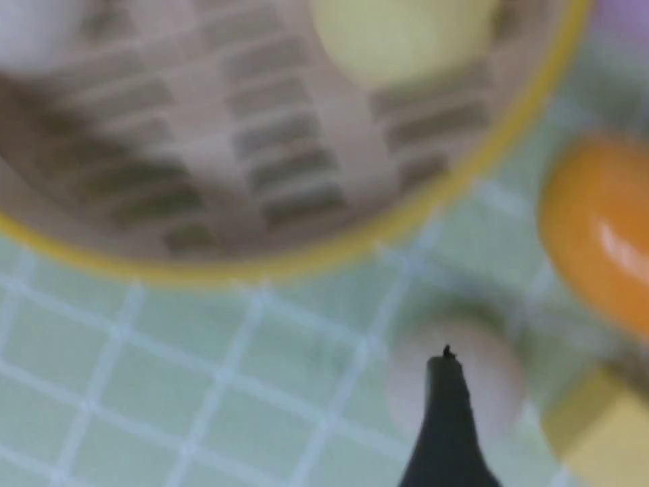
Between pixel (327,26) and pixel (532,304), the one closer to the camera is pixel (327,26).
The distance between the lens and pixel (273,133) is 8.3 in.
Depth comparison of pixel (395,460) and pixel (169,161): the farther is pixel (395,460).
Pixel (175,304) has a depth from the camera of 10.0 in.
The depth of pixel (425,228) is 9.2 in.
